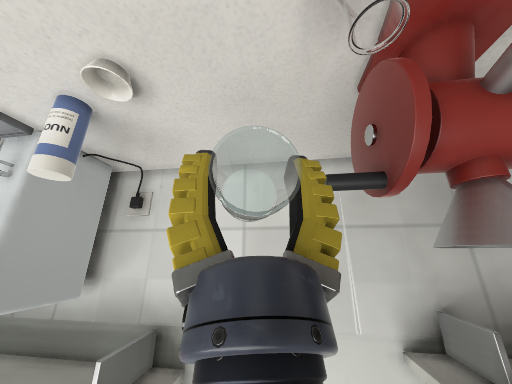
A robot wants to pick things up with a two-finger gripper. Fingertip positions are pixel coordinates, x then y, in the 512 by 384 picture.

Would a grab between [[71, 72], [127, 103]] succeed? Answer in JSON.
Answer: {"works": false, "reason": "slips"}

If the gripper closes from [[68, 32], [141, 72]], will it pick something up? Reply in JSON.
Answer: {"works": false, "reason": "slips"}

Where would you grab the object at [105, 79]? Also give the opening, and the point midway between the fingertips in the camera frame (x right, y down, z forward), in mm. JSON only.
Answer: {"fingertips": [[77, 55], [140, 88]], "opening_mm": 90, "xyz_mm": [-248, -204, 334]}

